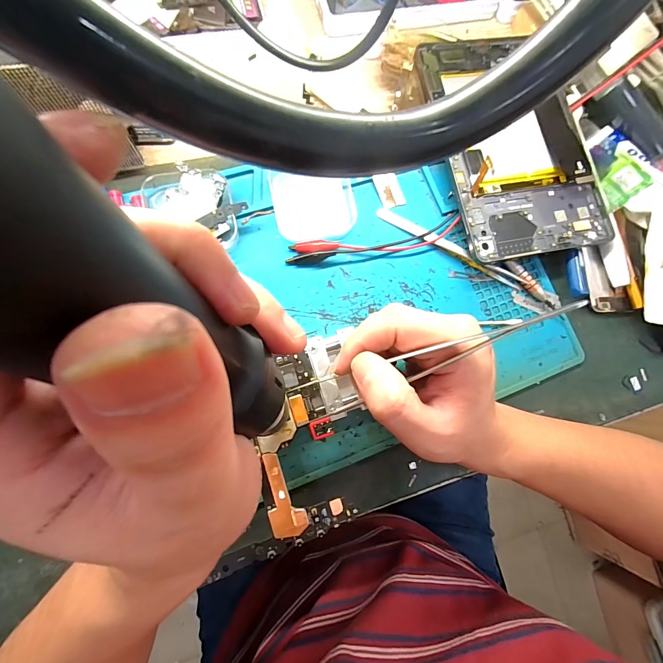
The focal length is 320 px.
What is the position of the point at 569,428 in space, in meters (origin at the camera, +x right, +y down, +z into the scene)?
(0.163, 0.066, 0.221)

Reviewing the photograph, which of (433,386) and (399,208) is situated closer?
(433,386)

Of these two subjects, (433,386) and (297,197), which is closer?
(433,386)

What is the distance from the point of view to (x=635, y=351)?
28.2 centimetres

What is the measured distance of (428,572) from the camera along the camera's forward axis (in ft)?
0.907

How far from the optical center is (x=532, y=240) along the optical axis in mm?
268

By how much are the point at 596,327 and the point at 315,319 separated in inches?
9.53

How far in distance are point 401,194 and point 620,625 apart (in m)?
1.386

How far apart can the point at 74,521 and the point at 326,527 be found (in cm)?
16.5

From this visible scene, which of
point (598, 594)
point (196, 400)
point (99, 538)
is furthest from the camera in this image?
point (598, 594)

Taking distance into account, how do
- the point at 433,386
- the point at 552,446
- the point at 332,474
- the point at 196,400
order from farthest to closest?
the point at 332,474
the point at 552,446
the point at 433,386
the point at 196,400

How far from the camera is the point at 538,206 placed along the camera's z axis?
0.908 feet

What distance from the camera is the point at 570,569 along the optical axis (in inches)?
38.08

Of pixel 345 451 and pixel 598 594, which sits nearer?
pixel 345 451

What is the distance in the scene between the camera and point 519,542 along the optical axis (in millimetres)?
991

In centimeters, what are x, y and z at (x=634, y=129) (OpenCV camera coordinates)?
(28.2, -18.9, 30.2)

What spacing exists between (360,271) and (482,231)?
0.106 m

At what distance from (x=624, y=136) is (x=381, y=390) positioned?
36.0 centimetres

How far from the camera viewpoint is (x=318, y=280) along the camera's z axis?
259mm

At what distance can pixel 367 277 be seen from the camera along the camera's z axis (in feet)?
0.867

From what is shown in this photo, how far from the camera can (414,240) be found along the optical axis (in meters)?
0.270

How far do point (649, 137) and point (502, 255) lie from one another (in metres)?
0.195

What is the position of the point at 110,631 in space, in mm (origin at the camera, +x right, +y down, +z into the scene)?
(-82, 112, 120)
